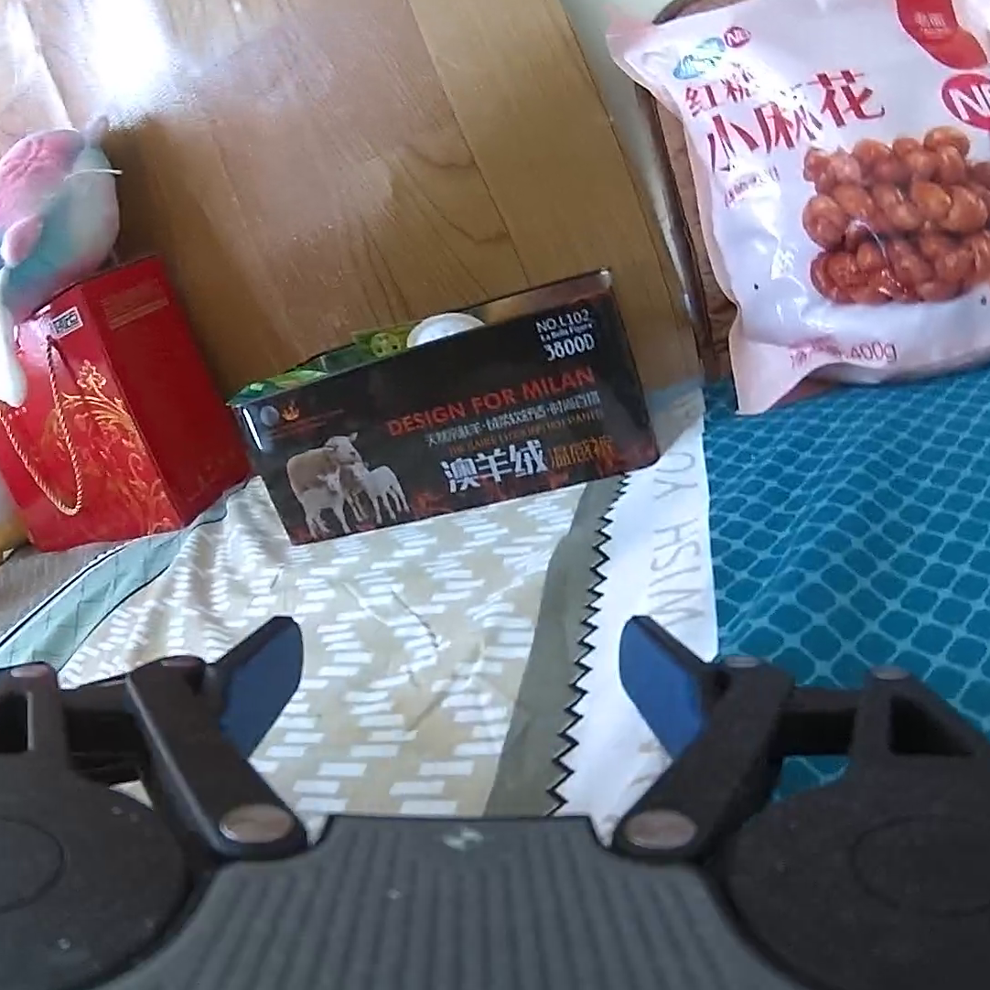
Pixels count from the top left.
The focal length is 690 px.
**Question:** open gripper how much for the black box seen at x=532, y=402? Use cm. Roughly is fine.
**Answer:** 8 centimetres

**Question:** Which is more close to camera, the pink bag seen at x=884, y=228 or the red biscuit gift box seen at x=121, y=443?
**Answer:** the pink bag

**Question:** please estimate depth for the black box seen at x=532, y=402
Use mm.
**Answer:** 305 millimetres

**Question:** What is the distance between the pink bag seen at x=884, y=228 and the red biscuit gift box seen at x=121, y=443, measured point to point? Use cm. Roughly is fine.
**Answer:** 49 centimetres

